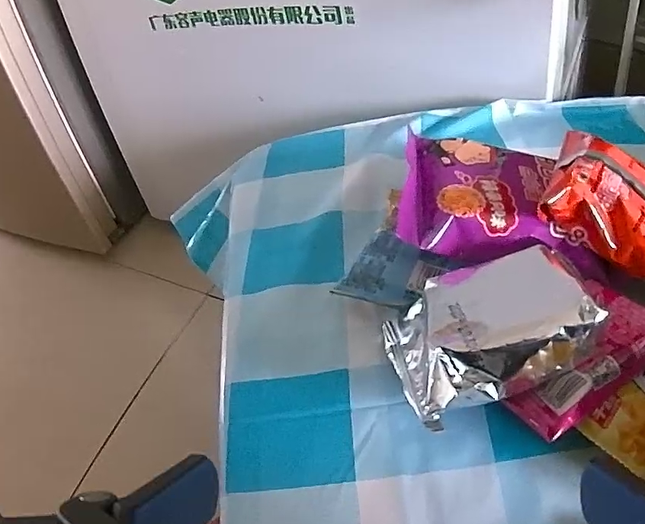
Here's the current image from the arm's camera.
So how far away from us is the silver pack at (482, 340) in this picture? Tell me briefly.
I'd estimate 198 mm.
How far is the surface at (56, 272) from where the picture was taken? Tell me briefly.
Roughly 799 mm.
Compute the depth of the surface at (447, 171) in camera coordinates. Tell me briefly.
The camera is 271 mm from the surface at (447, 171).
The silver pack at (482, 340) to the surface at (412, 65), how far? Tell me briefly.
Straight line: 297 mm.
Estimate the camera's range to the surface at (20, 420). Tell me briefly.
Roughly 634 mm.
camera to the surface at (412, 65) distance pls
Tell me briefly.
About 430 mm from the camera.
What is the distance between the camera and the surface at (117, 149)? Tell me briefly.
The surface at (117, 149) sits about 740 mm away.
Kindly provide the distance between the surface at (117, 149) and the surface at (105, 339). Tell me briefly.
roughly 255 mm
